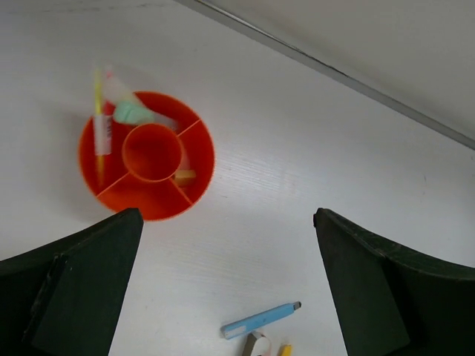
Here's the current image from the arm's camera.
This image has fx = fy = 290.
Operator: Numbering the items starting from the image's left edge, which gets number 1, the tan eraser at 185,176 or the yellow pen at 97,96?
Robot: the yellow pen
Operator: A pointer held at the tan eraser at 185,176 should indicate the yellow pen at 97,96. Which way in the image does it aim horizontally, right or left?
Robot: left
